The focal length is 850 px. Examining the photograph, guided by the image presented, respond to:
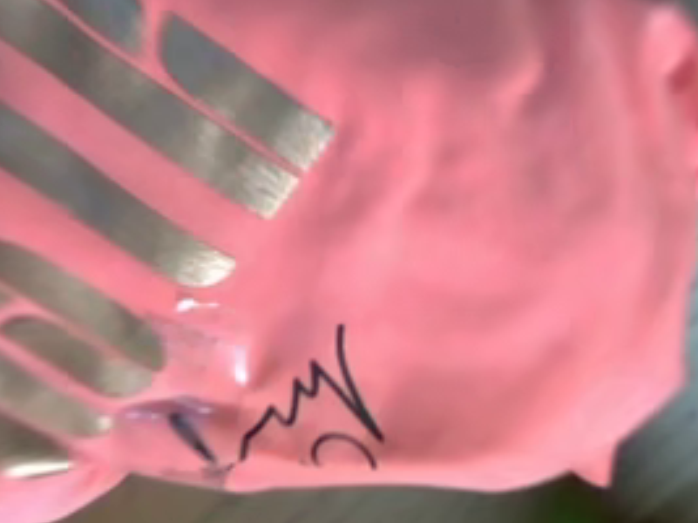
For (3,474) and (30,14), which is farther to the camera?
(3,474)

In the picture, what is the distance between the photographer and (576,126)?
13.3 cm

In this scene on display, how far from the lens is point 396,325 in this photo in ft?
0.462

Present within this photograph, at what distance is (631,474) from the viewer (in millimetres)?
220

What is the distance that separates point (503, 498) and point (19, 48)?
0.531 ft

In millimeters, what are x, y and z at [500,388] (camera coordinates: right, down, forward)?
(26, 21, 144)

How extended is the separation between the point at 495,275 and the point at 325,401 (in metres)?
0.036

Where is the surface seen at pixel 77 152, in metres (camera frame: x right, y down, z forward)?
(-0.041, -0.016, 0.129)

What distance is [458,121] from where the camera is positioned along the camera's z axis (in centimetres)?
13.0

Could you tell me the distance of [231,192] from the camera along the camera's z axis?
13.2 centimetres

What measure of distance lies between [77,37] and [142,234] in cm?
3.1

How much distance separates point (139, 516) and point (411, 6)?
0.153 meters

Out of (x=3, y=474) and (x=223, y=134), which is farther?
(x=3, y=474)

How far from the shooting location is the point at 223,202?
13.3 centimetres

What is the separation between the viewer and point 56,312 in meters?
0.140

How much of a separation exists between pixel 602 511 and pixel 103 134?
0.168 metres

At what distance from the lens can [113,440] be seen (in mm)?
150

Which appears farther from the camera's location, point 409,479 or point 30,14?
point 409,479

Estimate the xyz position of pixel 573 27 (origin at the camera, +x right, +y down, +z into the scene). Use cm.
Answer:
(3.6, -3.7, 13.1)

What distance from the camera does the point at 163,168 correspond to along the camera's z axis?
0.130 metres

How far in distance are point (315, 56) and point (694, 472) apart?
0.161 meters
